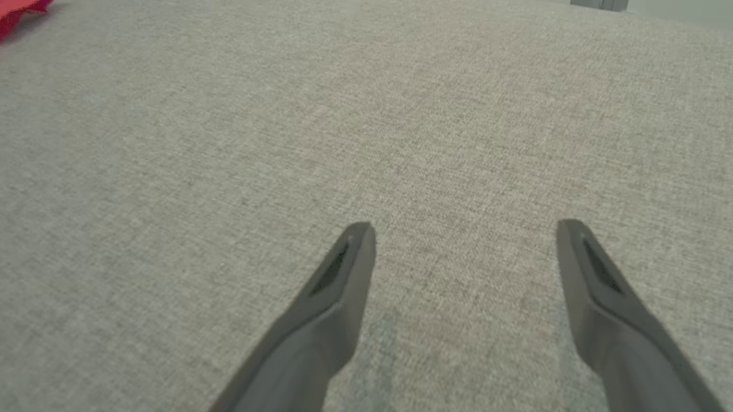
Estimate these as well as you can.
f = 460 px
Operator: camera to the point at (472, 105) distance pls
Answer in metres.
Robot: 0.182 m
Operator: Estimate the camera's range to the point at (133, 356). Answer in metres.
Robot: 0.129 m
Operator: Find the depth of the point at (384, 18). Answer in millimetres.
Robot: 253 mm
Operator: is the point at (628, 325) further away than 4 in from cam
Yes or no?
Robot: no
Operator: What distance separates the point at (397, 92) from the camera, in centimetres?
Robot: 19.5 cm
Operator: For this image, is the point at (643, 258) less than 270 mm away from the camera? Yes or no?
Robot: yes
